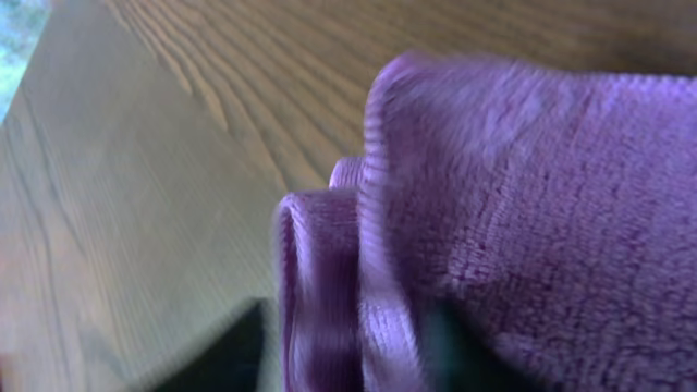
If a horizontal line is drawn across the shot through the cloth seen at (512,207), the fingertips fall below it.
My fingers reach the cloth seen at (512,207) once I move 5.1 centimeters to the right, 2.3 centimeters up and 2.4 centimeters forward.
